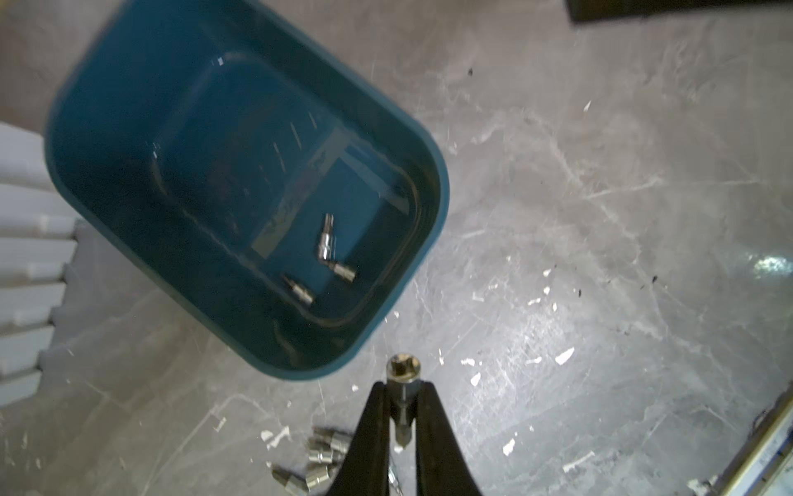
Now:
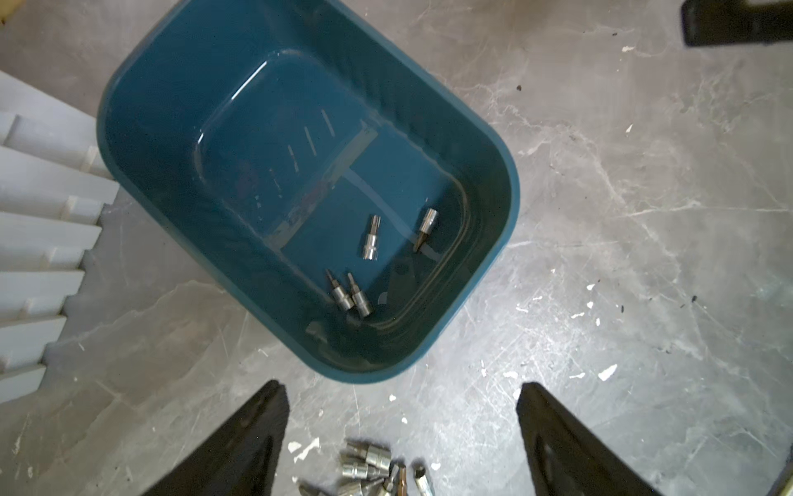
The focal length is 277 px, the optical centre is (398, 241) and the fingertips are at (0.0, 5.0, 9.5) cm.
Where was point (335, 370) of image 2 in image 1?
[287, 371]
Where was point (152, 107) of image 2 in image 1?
[98, 127]
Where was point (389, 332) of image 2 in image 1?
[344, 327]
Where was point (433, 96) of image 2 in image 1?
[362, 95]
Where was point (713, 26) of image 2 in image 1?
[593, 3]
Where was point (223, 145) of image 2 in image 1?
[183, 158]
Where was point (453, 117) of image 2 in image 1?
[383, 114]
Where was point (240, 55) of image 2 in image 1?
[182, 66]
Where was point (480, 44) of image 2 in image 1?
[429, 29]
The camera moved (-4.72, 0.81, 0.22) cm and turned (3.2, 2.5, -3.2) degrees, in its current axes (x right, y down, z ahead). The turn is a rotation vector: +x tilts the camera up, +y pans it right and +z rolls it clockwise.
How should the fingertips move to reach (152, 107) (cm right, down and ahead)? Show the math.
In image 1: (98, 127)
Lens distortion: small
With the camera's turn undone = (98, 127) rotated by (-3.2, -2.5, 3.2) degrees = (85, 122)
Parallax in x = 85 − 152 = -67 px
Pixels from centre = 85 − 398 = -313 px
Depth = (focal length × move right − pixels from centre × move ahead) ÷ parallax = (277 × (-4.72) − (-313) × 0.22) ÷ (-67) = (-1307.44 − (-68.86)) ÷ (-67) = -1238.58 ÷ (-67) = 18.5 cm
Right of the camera ≈ -16.5 cm
Down from the camera ≈ -8.4 cm
Offset = (right, down, depth) − fingertips = (-16.5, -8.4, 18.5) − (0.0, 5.0, 9.5) = (-16.5, -13.4, 9.0) cm
Between the fingers? no
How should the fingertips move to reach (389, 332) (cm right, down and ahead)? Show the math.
In image 1: (344, 327)
Lens distortion: small
With the camera's turn undone = (344, 327) rotated by (-3.2, -2.5, 3.2) degrees = (325, 342)
Parallax in x = 325 − 389 = -64 px
Pixels from centre = 325 − 398 = -73 px
Depth = (focal length × move right − pixels from centre × move ahead) ÷ parallax = (277 × (-4.72) − (-73) × 0.22) ÷ (-64) = (-1307.44 − (-16.06)) ÷ (-64) = -1291.38 ÷ (-64) = 20.2 cm
Right of the camera ≈ -0.6 cm
Down from the camera ≈ 6.2 cm
Offset = (right, down, depth) − fingertips = (-0.6, 6.2, 20.2) − (0.0, 5.0, 9.5) = (-0.6, 1.2, 10.7) cm
Between the fingers? no
